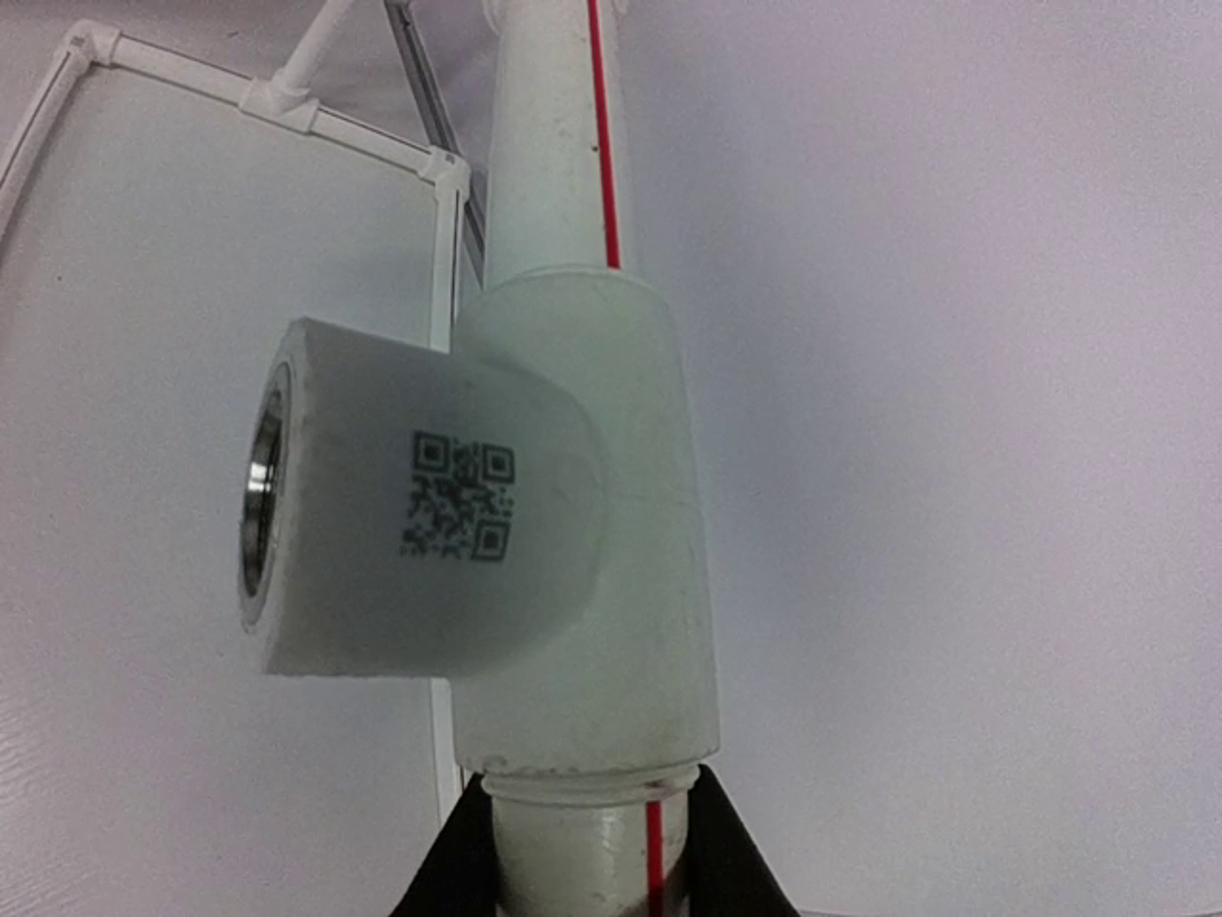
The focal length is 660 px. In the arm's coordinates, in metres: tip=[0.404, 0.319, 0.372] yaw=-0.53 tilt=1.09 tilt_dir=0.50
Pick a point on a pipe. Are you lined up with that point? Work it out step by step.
Pipe: pixel (554, 172)
Spot straight below the gripper: (189, 708)
Error right in the picture ~ -0.033 m, ignoring height (the point only appears right of the landing spot because of the viewpoint)
Error up in the picture ~ 0.086 m
Picture right, in the arm's axes = (cos(yaw), sin(yaw)) = (cos(-0.53), sin(-0.53)) = (0.863, -0.506)
Picture up, in the arm's axes = (-sin(yaw), cos(yaw)) = (0.506, 0.863)
Move = error right * picture right + error up * picture up = -0.033 * (0.863, -0.506) + 0.086 * (0.506, 0.863) = (0.015, 0.091) m
Target = tip + move = (0.404, 0.319) + (0.015, 0.091) = (0.419, 0.410) m
Distance to move = sqrt(0.015**2 + 0.091**2) = 0.092 m
Lined up (within 0.02 m)? 0.092 >= 0.02, so no
